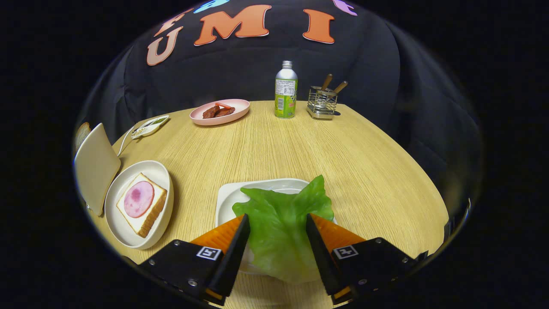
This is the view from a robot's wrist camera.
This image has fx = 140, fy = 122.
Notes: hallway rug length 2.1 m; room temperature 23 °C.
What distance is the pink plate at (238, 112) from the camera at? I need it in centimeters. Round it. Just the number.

36

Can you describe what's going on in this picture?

A two-fingered gripper works over a wooden table set with plates of food, a bottle and a small wire rack, with colourful letters on a dark cloth behind.

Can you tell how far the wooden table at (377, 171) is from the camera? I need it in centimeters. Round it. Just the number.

22

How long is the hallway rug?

2.1 m

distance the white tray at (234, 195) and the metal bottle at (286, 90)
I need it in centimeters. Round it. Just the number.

32

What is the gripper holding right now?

A green lettuce leaf.

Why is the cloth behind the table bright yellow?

It isn't yellow; it's dark, nearly black.

